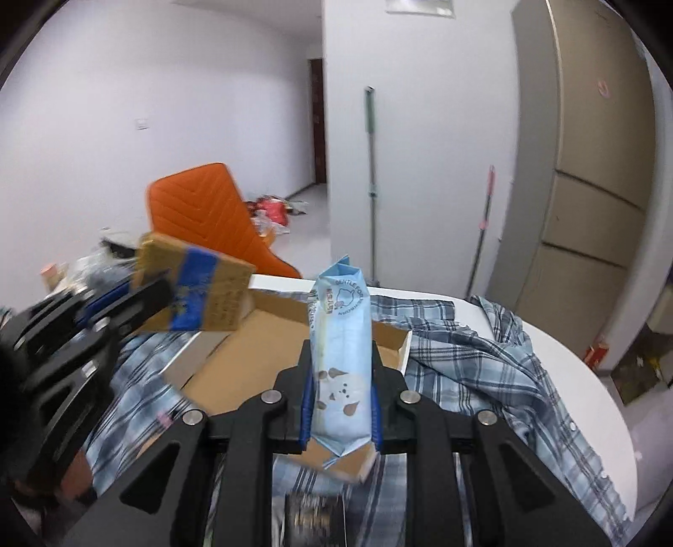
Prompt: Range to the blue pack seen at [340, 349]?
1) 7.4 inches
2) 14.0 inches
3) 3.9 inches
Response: 3

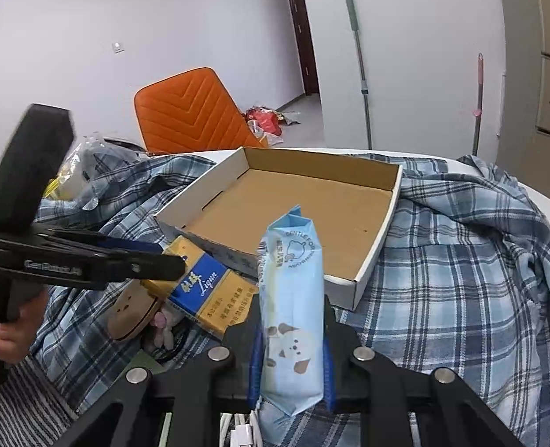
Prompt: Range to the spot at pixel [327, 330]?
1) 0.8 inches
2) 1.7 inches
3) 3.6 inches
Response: 3

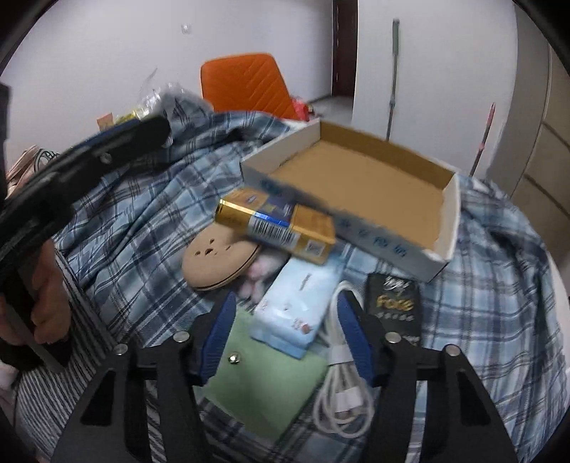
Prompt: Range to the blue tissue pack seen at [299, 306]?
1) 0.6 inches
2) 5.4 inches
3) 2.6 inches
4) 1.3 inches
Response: 2

